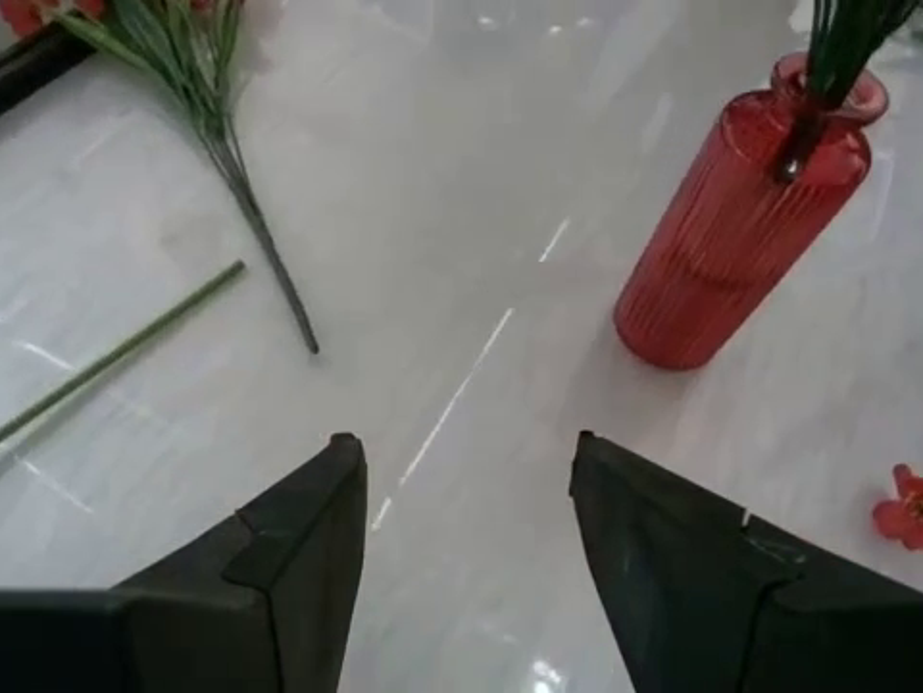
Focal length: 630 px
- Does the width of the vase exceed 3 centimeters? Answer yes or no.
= Yes
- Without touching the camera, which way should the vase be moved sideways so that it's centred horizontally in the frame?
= left
